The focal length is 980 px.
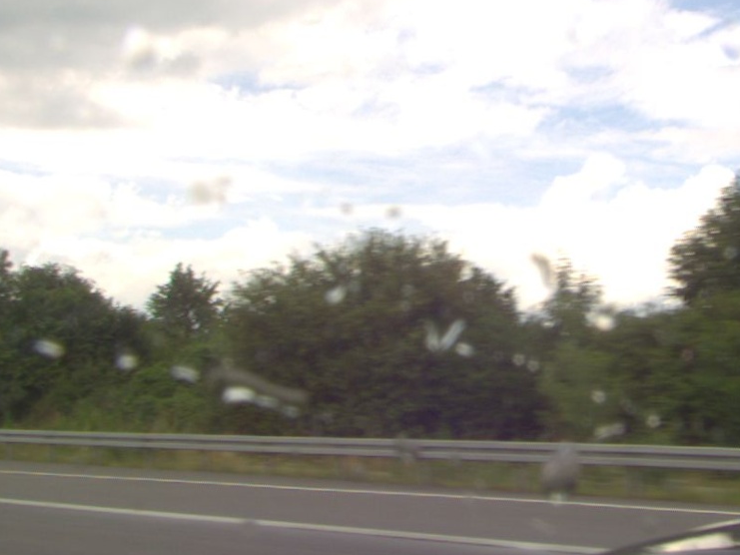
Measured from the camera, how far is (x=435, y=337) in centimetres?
3078

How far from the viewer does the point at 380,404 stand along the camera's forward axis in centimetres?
3167

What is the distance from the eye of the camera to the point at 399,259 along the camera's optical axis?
31.8m

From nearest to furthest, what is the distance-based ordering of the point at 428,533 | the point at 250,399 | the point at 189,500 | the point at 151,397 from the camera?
the point at 428,533 → the point at 189,500 → the point at 250,399 → the point at 151,397

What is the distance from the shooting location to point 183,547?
975 cm

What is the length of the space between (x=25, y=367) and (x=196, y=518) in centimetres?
3616

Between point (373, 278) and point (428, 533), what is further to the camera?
point (373, 278)

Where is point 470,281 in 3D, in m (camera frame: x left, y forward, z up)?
(-3.68, 35.45, -0.19)

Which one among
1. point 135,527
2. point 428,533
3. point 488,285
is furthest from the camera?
point 488,285

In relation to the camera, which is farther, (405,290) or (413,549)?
(405,290)

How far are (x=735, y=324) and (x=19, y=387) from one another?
3169 centimetres

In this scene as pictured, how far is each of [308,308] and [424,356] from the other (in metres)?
4.08

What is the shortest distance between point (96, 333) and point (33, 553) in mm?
39603

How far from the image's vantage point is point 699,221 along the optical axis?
30.6 metres

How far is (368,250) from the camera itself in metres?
34.7

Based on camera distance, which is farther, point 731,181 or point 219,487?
point 731,181

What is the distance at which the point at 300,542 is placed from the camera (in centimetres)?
992

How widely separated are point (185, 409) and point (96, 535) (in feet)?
92.5

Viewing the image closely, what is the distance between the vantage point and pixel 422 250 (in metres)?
33.5

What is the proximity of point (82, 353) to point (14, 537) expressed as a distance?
37.5 meters

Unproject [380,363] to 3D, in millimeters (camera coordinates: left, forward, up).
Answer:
(-388, 32333, -2746)

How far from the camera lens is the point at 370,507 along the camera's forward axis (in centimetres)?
1278

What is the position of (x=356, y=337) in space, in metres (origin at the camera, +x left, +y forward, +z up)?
(0.44, 33.49, -2.01)
